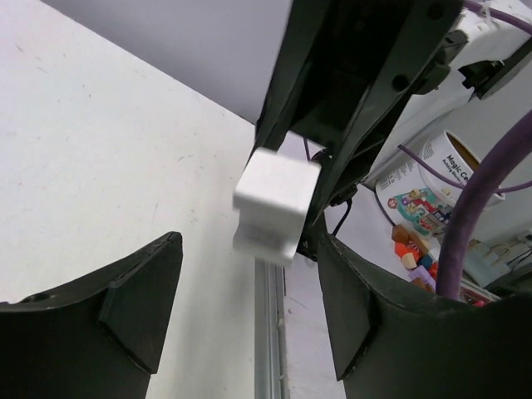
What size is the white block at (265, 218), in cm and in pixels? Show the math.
Actual span ~ 4.7 cm
Endpoints: (254, 256), (284, 156)
Span in the image = sqrt((284 - 254)**2 + (256 - 156)**2) = 104 px
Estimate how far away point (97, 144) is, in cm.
43.7
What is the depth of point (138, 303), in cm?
9.7
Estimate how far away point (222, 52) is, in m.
0.689
